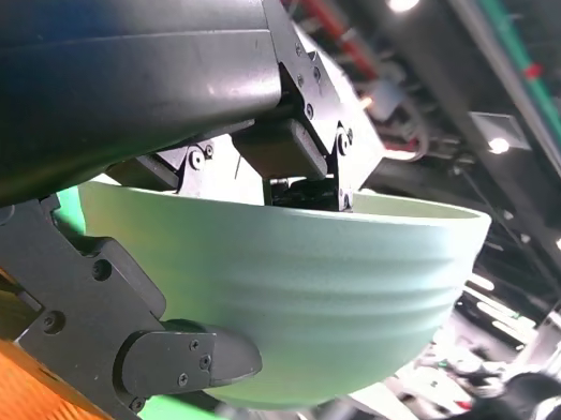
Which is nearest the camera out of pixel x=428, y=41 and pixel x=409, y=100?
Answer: Pixel x=428, y=41.
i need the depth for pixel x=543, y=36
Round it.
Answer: 3.6 m.
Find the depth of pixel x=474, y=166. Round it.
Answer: 5.3 m.
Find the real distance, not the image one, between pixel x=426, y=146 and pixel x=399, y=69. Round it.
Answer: 1.3 m.
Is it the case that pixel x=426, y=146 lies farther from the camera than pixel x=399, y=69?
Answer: Yes.
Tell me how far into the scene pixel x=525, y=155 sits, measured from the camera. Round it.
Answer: 4.6 m.
